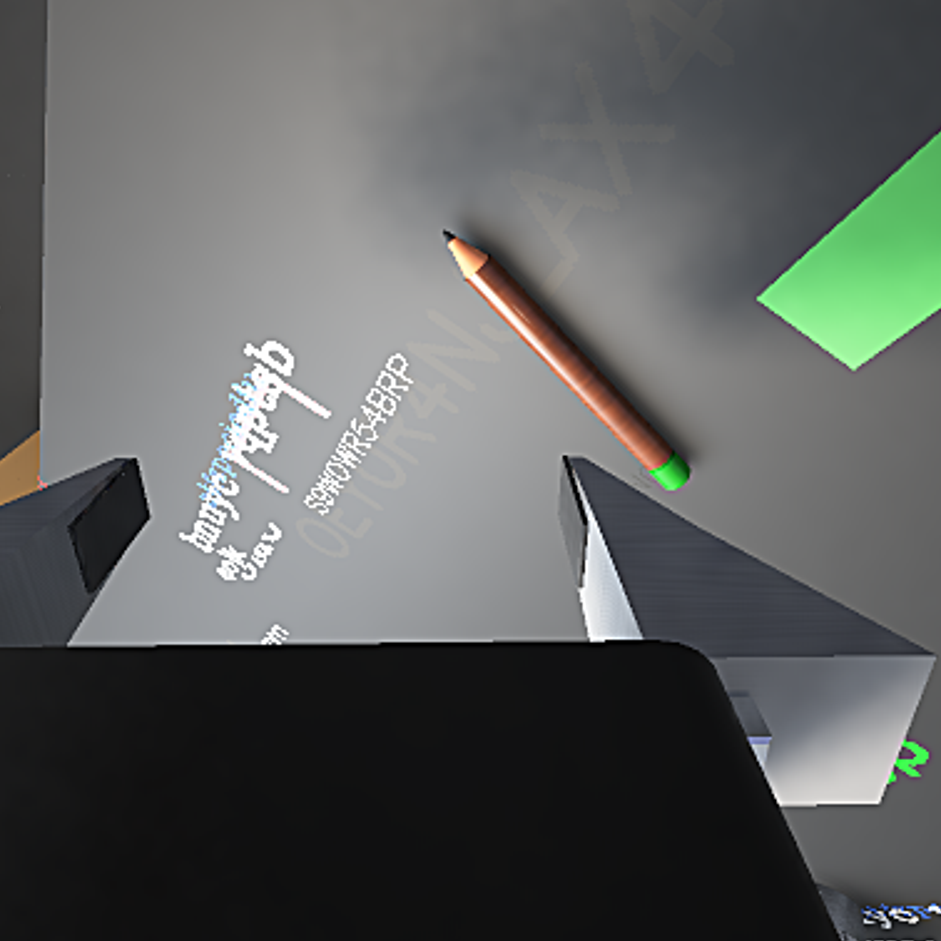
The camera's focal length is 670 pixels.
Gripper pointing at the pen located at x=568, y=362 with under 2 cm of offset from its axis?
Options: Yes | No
No
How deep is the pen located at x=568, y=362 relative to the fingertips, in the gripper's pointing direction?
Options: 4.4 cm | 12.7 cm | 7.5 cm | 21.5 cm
4.4 cm
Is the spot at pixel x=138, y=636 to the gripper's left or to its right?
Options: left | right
left
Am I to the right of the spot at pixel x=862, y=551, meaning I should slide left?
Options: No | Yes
No
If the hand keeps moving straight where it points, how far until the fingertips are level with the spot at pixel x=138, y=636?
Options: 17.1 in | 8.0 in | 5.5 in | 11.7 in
8.0 in
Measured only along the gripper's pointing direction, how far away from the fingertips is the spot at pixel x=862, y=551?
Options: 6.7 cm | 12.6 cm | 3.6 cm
3.6 cm
